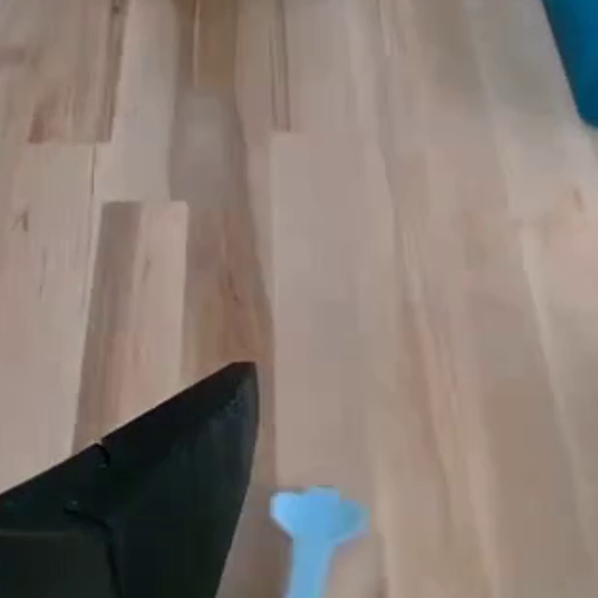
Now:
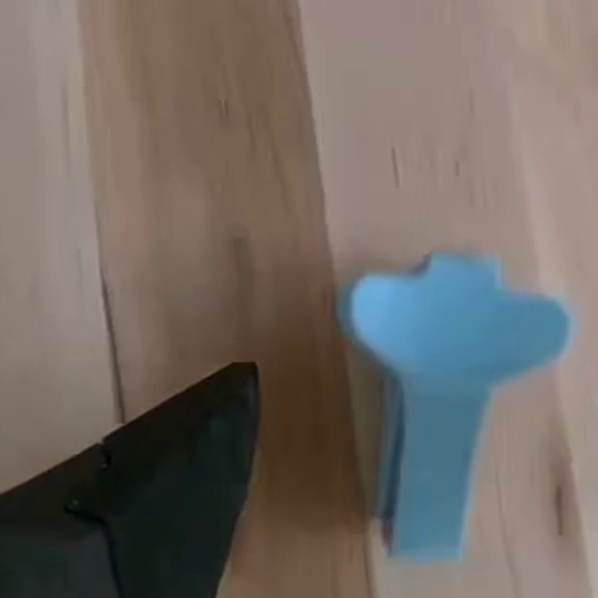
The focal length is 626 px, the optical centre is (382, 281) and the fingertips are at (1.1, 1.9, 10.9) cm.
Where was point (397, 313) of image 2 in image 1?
[291, 509]
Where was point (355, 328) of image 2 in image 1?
[273, 515]
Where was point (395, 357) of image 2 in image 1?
[289, 527]
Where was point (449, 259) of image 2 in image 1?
[316, 487]
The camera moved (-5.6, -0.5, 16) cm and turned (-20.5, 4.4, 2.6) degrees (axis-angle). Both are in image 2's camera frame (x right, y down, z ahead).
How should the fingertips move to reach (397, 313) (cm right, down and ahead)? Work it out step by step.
Match in image 1: (291, 509)
Lens distortion: small
With the camera's turn undone = (291, 509) rotated by (20.5, -4.4, -2.6) degrees = (253, 282)
Shift in x = 253 - 397 = -144 px
Pixels from centre = 253 - 382 = -129 px
Depth = (focal length · move right - pixels from centre · move ahead) / shift = (626 · (-5.6) - (-129) · 16) / (-144) = (-3505.6 - (-2064)) / (-144) = -1441.6 / (-144) = 10.0 cm
Right of the camera = (x - centre x) · depth / focal length = (397 - 382) · 10.0 / 626 = 0.2 cm
Down from the camera = (y - centre y) · depth / focal length = (313 - 281) · 10.0 / 626 = 0.5 cm
From the fingertips = (right, down, depth) - fingertips = (0.2, 0.5, 10.0) - (1.1, 1.9, 10.9) = (-0.9, -1.4, -0.9) cm
Between the fingers? maybe
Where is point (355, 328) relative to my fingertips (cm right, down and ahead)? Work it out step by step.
Match in image 1: (273, 515)
Lens distortion: small
With the camera's turn undone = (273, 515) rotated by (20.5, -4.4, -2.6) degrees = (236, 288)
Shift in x = 236 - 355 = -119 px
Pixels from centre = 236 - 382 = -146 px
Depth = (focal length · move right - pixels from centre · move ahead) / shift = (626 · (-5.6) - (-146) · 16) / (-119) = (-3505.6 - (-2336)) / (-119) = -1169.6 / (-119) = 9.8 cm
Right of the camera = (x - centre x) · depth / focal length = (355 - 382) · 9.8 / 626 = -0.4 cm
Down from the camera = (y - centre y) · depth / focal length = (328 - 281) · 9.8 / 626 = 0.7 cm
From the fingertips = (right, down, depth) - fingertips = (-0.4, 0.7, 9.8) - (1.1, 1.9, 10.9) = (-1.5, -1.2, -1.1) cm
Between the fingers? maybe
